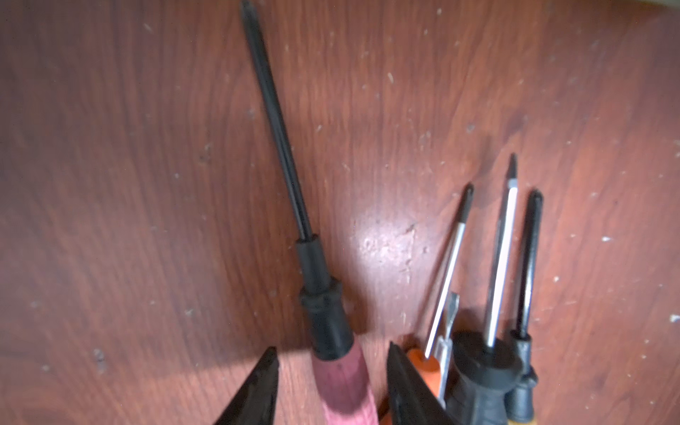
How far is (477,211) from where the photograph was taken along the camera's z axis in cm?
9.8

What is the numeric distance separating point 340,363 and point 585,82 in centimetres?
13.4

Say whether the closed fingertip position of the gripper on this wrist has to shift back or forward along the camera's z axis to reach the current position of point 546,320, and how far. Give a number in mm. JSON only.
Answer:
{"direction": "forward", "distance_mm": 28}

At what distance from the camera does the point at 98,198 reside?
7.7 centimetres

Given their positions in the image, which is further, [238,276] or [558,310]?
[558,310]

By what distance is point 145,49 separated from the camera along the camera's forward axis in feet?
0.223

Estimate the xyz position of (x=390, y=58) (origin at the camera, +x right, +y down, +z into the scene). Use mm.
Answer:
(18, -48, 78)

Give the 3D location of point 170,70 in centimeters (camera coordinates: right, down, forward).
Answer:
(-4.9, -4.0, 7.0)

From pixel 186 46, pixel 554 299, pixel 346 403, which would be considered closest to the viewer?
pixel 186 46

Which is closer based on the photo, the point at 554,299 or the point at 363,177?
the point at 363,177

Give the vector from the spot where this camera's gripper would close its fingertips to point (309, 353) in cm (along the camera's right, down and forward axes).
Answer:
(-1.2, 0.8, 1.2)

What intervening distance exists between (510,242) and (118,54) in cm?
15.4

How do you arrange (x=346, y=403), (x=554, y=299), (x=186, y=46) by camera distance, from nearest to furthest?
(x=186, y=46)
(x=346, y=403)
(x=554, y=299)

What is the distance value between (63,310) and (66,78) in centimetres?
7.5

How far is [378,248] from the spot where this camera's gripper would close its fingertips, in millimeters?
42

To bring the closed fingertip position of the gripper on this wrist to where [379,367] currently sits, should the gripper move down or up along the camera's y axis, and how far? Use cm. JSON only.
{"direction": "down", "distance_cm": 1.9}

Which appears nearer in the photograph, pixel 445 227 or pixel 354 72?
pixel 354 72

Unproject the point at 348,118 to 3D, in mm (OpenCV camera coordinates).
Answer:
(4, -31, 81)

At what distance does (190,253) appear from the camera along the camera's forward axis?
0.087 m

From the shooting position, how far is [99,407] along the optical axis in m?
0.100

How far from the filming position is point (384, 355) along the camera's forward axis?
11.4cm

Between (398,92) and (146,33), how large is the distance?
0.250 ft

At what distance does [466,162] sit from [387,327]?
74 millimetres

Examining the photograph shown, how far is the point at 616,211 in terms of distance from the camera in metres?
0.109

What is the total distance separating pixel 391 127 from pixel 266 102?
4.3cm

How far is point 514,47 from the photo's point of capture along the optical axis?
82 millimetres

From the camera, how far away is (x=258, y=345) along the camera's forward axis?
0.336ft
